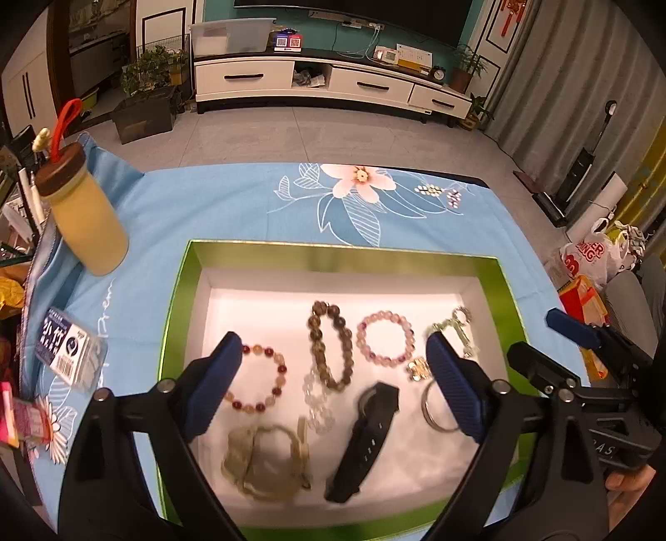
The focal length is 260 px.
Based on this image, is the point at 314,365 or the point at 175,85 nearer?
the point at 314,365

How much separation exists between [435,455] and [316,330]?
16.4 centimetres

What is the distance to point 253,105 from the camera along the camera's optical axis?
1.389m

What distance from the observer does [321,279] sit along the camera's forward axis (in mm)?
221

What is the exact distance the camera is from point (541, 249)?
1.148 meters

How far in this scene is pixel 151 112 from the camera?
99.1 cm

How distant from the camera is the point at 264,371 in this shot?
19.2 cm

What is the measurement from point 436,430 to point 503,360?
9.1 cm

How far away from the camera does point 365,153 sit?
1.294 m

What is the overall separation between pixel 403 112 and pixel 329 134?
0.776 metres

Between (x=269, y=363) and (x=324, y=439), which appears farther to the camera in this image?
(x=269, y=363)

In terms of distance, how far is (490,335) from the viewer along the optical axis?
0.705 feet

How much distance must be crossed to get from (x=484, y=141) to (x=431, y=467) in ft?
8.654

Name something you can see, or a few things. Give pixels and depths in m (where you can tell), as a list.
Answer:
- brown bead bracelet (329, 343)
- red bead bracelet (260, 378)
- pink bead bracelet (385, 337)
- black watch band (366, 441)
- green box (333, 256): 0.194 m
- small labelled plastic case (68, 349)

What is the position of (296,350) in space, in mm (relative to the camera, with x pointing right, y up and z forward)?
(-31, -74, 208)

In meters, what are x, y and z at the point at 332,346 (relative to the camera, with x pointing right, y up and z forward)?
(0.000, -0.073, 0.216)

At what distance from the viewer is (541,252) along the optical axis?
112.4cm

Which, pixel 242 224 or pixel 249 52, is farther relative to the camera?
pixel 249 52
